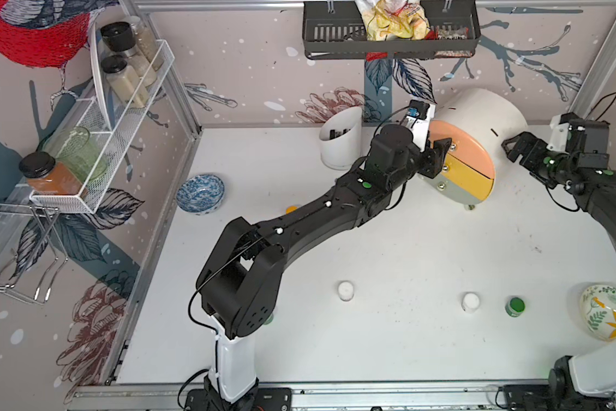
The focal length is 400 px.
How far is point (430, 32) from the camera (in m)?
0.916
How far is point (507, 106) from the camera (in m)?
0.943
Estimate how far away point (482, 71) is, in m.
1.159
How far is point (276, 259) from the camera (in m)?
0.473
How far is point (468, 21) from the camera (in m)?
0.948
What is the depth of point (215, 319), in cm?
52.9
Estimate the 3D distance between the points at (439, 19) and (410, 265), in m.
0.584
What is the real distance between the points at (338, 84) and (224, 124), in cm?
38.8
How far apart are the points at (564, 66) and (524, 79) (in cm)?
11.6
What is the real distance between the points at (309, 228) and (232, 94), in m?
0.772
